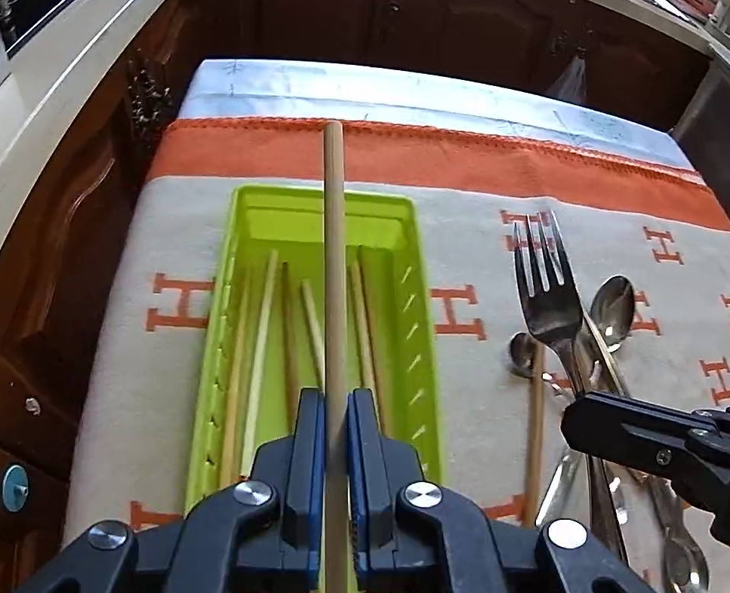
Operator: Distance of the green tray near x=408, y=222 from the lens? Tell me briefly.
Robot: Its depth is about 298mm.
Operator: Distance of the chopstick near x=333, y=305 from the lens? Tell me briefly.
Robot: Its depth is about 123mm.
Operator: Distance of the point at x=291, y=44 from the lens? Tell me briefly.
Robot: Its depth is about 799mm.
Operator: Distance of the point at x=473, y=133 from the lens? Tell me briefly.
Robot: Its depth is about 436mm.
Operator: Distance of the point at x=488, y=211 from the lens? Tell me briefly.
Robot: Its depth is about 373mm.
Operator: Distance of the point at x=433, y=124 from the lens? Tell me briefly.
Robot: Its depth is about 439mm.
